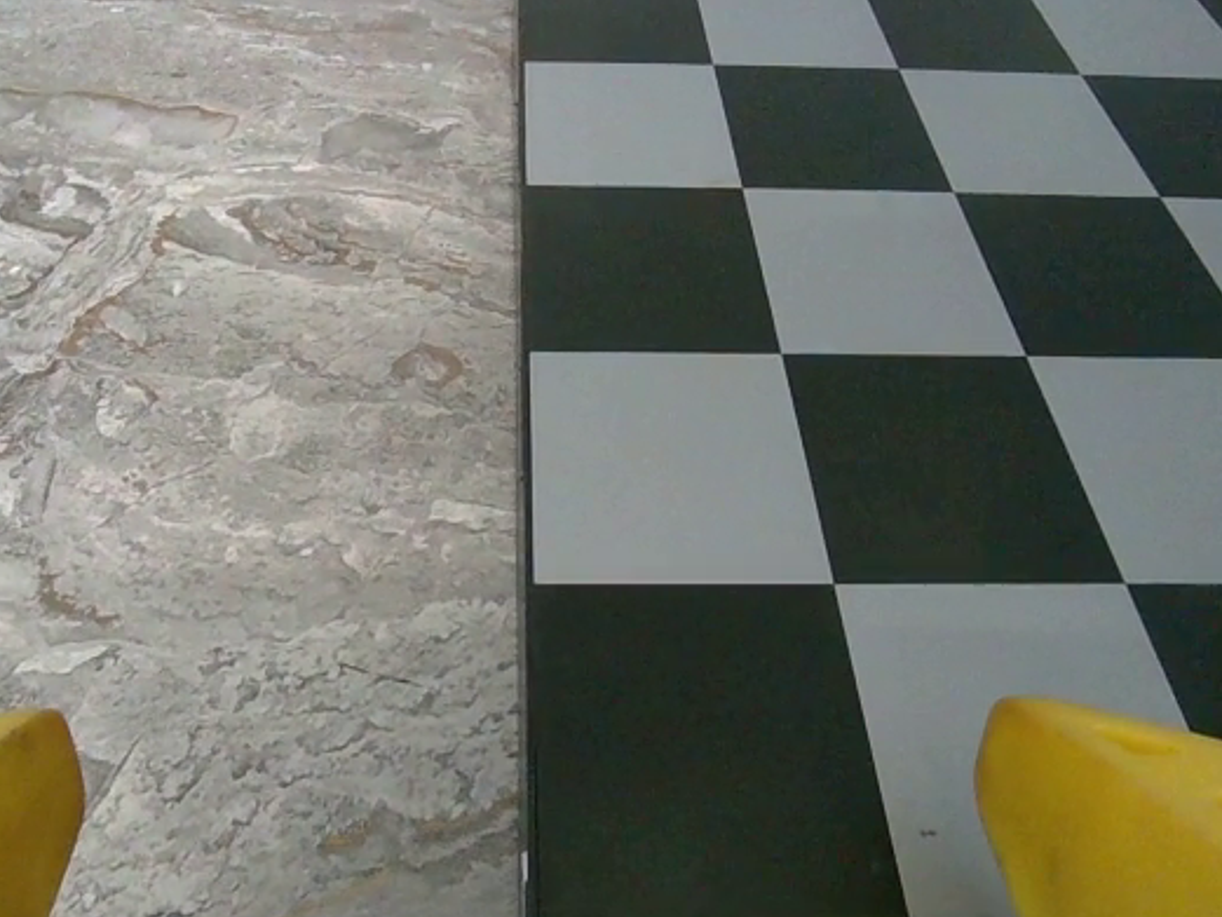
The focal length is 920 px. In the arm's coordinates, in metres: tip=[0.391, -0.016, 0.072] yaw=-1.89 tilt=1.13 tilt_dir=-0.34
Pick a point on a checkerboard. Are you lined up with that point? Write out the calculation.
Checkerboard: pixel (897, 127)
Where the gripper would land if lowered vertically: (528, 794)
Error right in the image ≈ 0.076 m
Error up in the image ≈ 0.125 m
Image right, in the arm's axes = (cos(yaw), sin(yaw)) = (cos(-1.89), sin(-1.89)) = (-0.314, -0.949)
Image up, in the arm's axes = (-sin(yaw), cos(yaw)) = (0.949, -0.314)
Move = error right × image right + error up × image up = 0.076 × (-0.314, -0.949) + 0.125 × (0.949, -0.314) = (0.095, -0.111) m
Goal = tip + move = (0.391, -0.016) + (0.095, -0.111) = (0.486, -0.127) m
Length of the move = √(0.095² + (-0.111)²) = 0.146 m
Lined up (within 0.02 m)? 0.146 ≥ 0.02, so no
